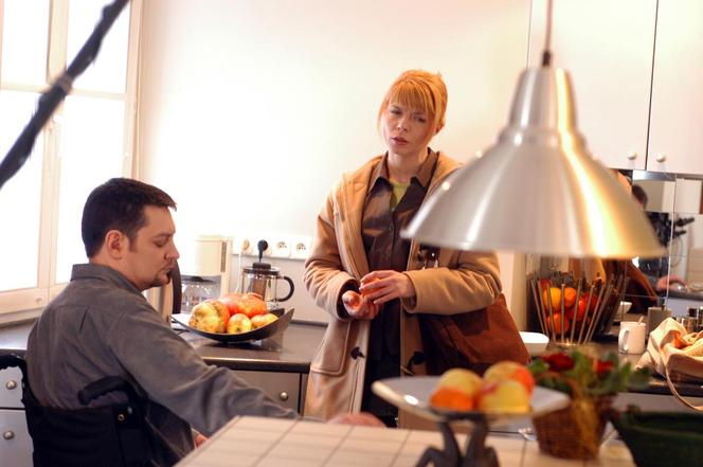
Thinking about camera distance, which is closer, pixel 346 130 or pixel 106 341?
pixel 106 341

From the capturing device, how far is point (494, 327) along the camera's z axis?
9.75 feet

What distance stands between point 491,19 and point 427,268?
1.13m

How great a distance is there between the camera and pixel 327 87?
12.5 feet

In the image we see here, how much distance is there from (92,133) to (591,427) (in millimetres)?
2476

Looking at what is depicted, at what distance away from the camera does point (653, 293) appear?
3.77 meters

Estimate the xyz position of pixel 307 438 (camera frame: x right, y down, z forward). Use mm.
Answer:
(-76, 353, 1908)

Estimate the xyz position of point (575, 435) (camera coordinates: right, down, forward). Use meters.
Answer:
(0.36, 0.33, 1.80)

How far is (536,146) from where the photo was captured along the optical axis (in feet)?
4.38

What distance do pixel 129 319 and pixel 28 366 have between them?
0.80 ft

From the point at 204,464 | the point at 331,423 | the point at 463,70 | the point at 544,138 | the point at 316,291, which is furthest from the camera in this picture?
the point at 463,70

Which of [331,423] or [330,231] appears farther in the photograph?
[330,231]

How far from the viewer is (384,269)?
2.99 m

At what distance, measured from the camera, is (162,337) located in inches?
88.7

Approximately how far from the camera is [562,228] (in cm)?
125

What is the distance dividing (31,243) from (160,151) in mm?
647

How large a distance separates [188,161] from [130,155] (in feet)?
0.67

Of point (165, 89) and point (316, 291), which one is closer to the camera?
point (316, 291)

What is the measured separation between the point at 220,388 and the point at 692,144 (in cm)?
191

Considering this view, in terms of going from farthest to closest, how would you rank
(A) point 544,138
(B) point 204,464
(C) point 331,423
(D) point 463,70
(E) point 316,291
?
(D) point 463,70 → (E) point 316,291 → (C) point 331,423 → (B) point 204,464 → (A) point 544,138

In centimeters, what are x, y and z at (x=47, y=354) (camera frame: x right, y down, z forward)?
(-63, 25, 229)

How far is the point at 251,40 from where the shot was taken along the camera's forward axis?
12.7 ft

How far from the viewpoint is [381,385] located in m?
1.56
